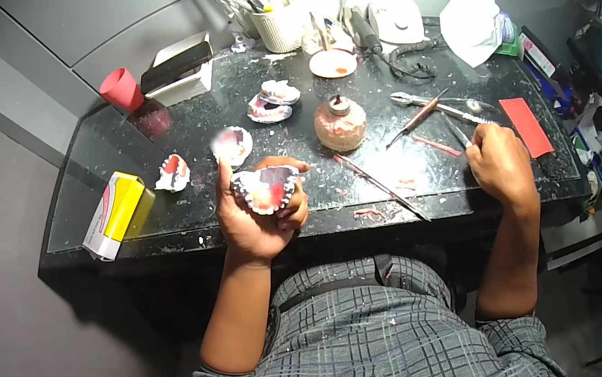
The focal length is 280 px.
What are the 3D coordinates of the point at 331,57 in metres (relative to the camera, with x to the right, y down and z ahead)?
(0.051, -0.186, 0.365)

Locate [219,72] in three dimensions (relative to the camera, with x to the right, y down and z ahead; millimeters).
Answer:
(-165, -261, 558)

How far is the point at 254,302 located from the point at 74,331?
62.6cm

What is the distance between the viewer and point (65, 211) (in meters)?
0.483

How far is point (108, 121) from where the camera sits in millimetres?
585

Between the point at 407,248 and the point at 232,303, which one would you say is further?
the point at 407,248

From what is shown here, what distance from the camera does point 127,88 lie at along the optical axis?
0.515 metres

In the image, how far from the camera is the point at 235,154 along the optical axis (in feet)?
1.356

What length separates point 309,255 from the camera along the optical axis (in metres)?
0.472

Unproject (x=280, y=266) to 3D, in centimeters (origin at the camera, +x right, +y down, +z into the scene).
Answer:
(-3.6, 14.0, 48.9)

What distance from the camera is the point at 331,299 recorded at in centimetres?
34.2

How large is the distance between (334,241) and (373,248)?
0.070 meters

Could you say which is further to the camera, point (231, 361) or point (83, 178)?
point (83, 178)

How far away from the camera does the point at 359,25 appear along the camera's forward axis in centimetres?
49.1

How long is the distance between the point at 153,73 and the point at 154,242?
362 millimetres

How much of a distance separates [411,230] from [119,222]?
504 mm

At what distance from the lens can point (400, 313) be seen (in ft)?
0.974

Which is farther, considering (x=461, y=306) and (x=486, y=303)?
(x=461, y=306)

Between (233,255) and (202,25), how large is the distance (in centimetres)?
53.7

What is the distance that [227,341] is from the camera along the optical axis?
339 mm

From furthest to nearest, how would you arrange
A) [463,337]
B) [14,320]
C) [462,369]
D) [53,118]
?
[53,118] > [14,320] > [463,337] > [462,369]

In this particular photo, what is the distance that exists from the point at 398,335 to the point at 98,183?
620 millimetres

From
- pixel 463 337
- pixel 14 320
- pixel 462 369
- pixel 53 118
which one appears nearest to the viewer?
pixel 462 369
